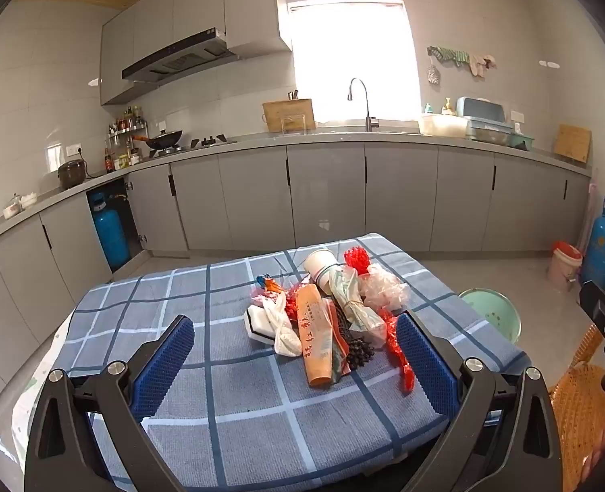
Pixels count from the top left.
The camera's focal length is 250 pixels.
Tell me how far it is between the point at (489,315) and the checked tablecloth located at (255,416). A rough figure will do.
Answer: 27 in.
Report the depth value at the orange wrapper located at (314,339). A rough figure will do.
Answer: 14 in.
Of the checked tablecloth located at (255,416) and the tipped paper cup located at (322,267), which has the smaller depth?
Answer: The checked tablecloth.
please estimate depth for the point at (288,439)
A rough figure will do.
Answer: 9 in.
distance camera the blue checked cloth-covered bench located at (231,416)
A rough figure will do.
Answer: 10 in.
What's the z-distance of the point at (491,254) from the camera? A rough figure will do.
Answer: 54 in.
